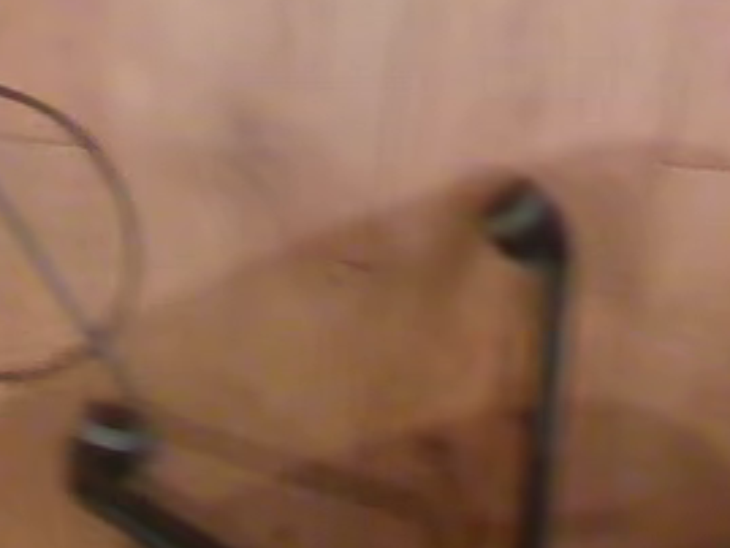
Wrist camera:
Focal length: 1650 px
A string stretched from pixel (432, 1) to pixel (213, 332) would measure 24.7 centimeters.
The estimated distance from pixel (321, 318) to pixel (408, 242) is 7.3 centimeters.
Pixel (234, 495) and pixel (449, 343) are 17.2 centimeters apart.
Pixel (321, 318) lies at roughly 102.1 centimeters from the camera.
